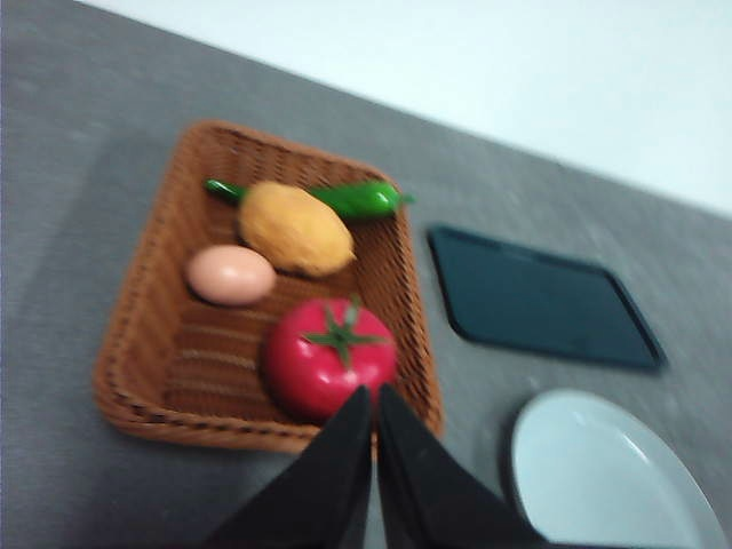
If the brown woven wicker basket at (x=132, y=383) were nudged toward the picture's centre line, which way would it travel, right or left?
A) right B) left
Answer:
A
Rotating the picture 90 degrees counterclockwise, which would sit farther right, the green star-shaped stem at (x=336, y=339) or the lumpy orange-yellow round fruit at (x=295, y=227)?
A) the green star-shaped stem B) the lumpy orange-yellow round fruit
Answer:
A
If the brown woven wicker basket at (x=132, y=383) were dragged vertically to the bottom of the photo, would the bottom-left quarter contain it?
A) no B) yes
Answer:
B
